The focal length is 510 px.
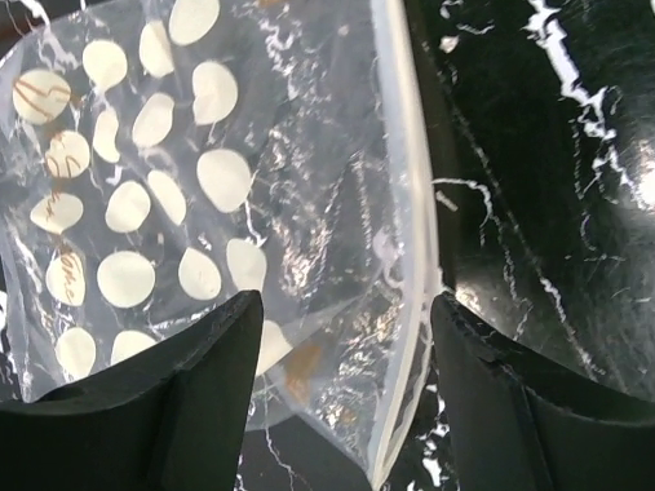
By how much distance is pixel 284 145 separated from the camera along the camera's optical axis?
244 mm

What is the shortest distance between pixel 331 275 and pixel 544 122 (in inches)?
4.61

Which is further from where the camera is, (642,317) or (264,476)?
(264,476)

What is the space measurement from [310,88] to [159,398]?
188mm

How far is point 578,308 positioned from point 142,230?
215 millimetres

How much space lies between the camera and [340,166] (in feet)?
0.773

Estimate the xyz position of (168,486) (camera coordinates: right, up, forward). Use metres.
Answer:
(-0.024, -0.037, 0.078)

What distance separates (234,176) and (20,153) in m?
0.145

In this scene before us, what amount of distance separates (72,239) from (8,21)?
15.6 cm

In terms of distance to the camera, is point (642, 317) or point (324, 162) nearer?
point (642, 317)

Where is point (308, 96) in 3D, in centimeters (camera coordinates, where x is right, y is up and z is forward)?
(-0.9, 7.0, 23.8)

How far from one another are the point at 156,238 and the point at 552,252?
0.194 metres

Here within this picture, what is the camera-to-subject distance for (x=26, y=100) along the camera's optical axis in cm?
27.9

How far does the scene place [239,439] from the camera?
12.8cm

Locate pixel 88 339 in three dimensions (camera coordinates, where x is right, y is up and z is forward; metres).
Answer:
(-0.129, -0.051, 0.279)

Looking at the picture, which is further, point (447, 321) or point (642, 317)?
point (642, 317)

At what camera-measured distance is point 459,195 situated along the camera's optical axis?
213 mm

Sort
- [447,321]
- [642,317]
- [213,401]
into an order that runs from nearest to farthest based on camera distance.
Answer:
[213,401]
[447,321]
[642,317]

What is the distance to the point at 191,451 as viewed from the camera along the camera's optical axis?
3.52 inches

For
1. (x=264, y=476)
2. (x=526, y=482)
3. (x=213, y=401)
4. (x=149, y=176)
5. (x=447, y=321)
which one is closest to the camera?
(x=526, y=482)

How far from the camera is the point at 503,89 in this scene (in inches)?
7.80

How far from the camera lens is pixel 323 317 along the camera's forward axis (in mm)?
240

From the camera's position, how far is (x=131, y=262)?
27.1 centimetres
